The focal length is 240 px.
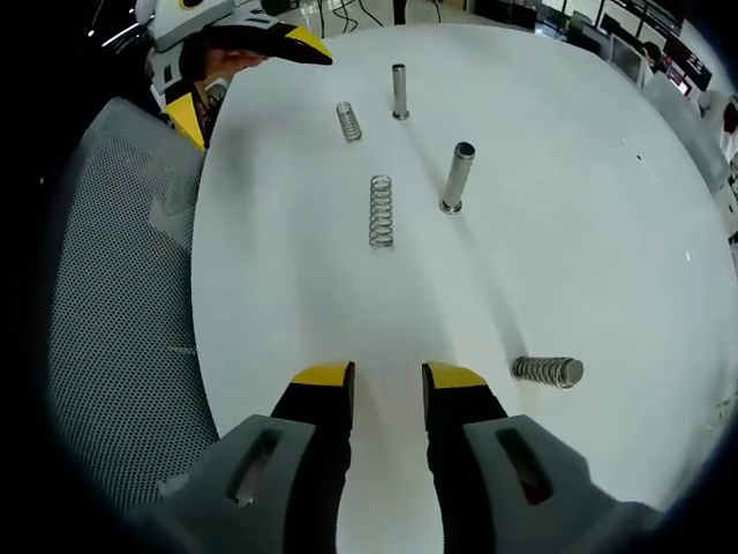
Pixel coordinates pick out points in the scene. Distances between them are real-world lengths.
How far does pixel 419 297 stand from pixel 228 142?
0.295 meters

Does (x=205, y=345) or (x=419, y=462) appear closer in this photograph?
(x=419, y=462)

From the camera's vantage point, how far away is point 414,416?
124mm

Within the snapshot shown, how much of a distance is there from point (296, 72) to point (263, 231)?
33.8 cm

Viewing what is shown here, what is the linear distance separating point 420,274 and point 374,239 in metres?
0.040

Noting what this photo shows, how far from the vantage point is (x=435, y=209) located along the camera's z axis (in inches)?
6.94

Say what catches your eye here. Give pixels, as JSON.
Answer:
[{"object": "mesh chair", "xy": [117, 289]}]

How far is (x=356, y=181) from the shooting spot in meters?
0.192

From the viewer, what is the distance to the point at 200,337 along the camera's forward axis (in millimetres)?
151

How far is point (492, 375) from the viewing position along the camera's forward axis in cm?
12.8

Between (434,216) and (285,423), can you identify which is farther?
(434,216)

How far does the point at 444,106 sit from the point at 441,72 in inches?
4.48

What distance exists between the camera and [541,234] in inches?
6.38

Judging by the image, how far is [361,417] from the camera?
0.126 metres

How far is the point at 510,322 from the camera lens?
0.459 ft

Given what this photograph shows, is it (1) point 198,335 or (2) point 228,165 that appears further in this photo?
(2) point 228,165

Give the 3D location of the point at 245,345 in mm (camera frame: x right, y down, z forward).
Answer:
(-93, 55, 147)

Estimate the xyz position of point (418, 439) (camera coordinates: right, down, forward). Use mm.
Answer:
(23, 102, 117)
